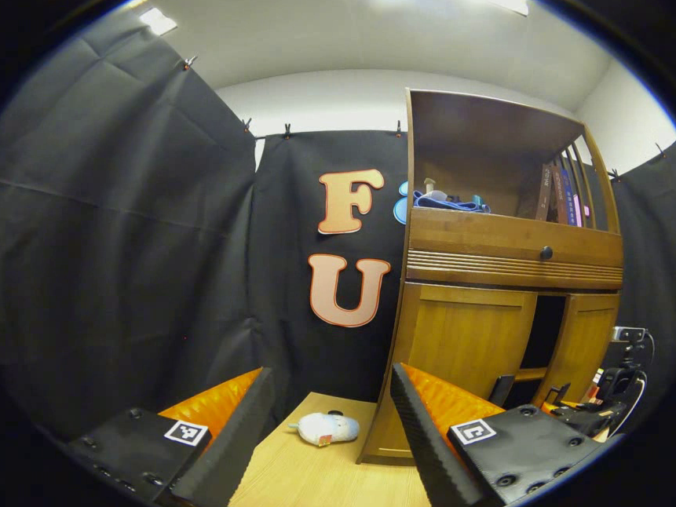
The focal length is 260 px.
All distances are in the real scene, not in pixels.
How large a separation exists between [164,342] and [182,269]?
277mm

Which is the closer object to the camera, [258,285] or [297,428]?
[297,428]

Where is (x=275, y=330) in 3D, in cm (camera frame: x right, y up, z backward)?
(-27.4, -38.5, -102.8)

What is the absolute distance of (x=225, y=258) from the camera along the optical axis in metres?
0.920

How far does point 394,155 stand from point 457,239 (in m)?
0.777

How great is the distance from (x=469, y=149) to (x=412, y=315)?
76.7 centimetres

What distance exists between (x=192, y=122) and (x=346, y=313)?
1014 mm

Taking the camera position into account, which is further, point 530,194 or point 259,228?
point 259,228

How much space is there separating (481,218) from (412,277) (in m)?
0.187

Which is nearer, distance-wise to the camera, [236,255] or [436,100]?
[436,100]

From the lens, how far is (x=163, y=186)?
1.977 feet

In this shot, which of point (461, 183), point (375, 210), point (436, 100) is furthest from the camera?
point (375, 210)

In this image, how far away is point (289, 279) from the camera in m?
1.060

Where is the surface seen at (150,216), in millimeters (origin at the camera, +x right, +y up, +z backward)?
(-532, 122, -562)

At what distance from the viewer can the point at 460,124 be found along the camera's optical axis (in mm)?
656

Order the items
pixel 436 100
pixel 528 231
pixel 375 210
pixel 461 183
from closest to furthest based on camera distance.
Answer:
pixel 528 231 < pixel 436 100 < pixel 461 183 < pixel 375 210

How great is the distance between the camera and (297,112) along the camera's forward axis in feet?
4.439

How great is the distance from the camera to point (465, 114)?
60.2 centimetres

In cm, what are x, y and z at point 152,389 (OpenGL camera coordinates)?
(-56.4, -47.4, -50.0)

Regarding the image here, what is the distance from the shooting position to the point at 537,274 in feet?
1.208

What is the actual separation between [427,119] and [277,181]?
74.0 centimetres

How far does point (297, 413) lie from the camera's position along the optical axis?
2.504 feet

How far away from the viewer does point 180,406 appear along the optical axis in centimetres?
8.1
